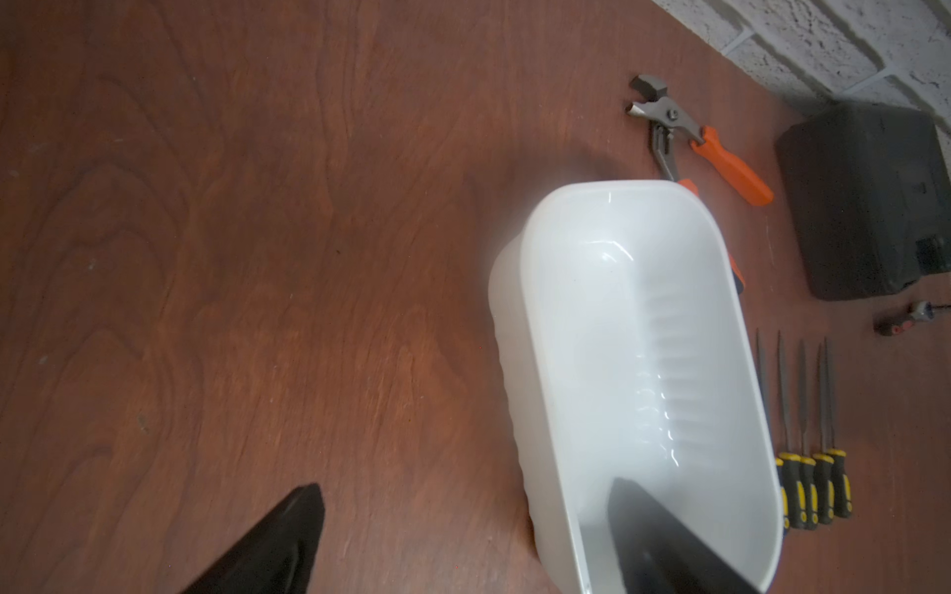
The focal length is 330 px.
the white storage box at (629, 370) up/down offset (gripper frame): 8.0 centimetres down.
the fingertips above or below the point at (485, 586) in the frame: Above.
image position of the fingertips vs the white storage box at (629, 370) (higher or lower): Lower.
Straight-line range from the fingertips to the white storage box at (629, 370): 21.3 centimetres.
